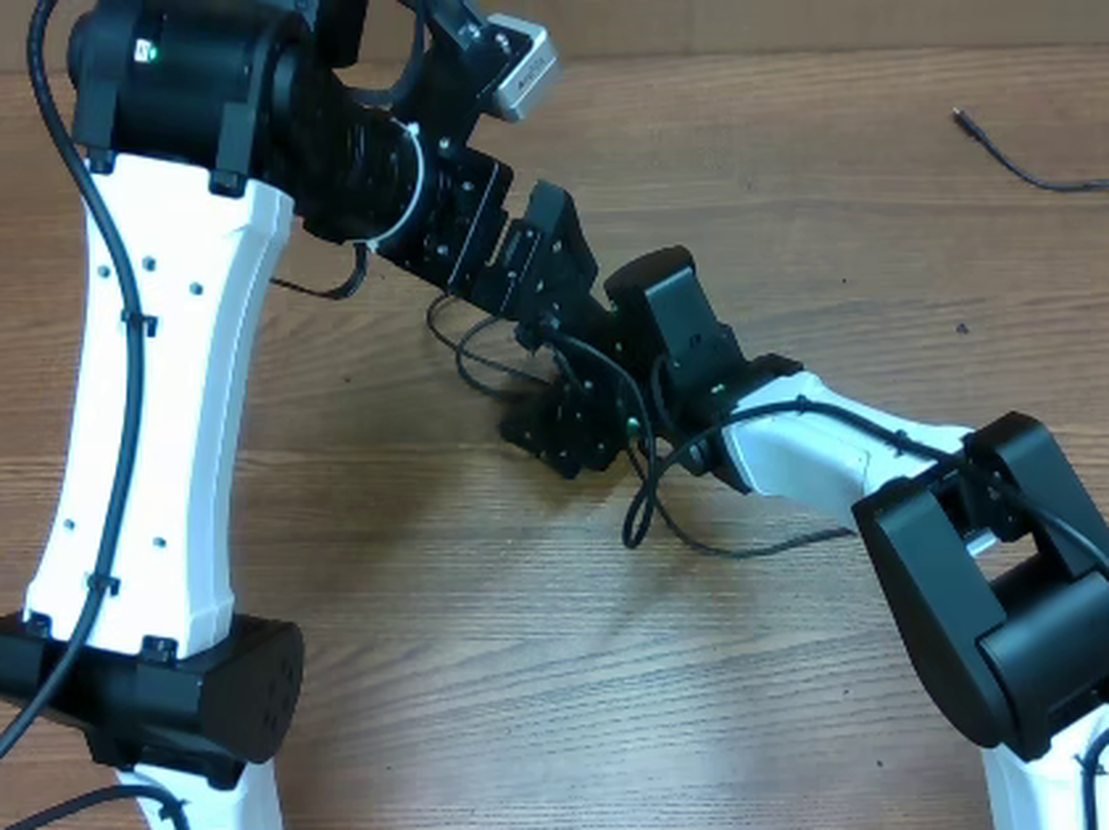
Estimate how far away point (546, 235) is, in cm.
56.4
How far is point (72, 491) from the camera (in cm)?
43.7
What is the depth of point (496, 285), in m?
0.57
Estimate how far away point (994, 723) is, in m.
0.52
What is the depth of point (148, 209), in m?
0.42
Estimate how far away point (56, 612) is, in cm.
43.8
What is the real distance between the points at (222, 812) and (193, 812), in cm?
1.3
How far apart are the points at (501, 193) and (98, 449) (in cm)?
22.3
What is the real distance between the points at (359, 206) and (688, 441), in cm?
27.4
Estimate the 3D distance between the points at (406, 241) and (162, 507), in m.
0.20
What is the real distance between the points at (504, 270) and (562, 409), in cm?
28.6
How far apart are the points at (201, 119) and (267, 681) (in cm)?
22.7
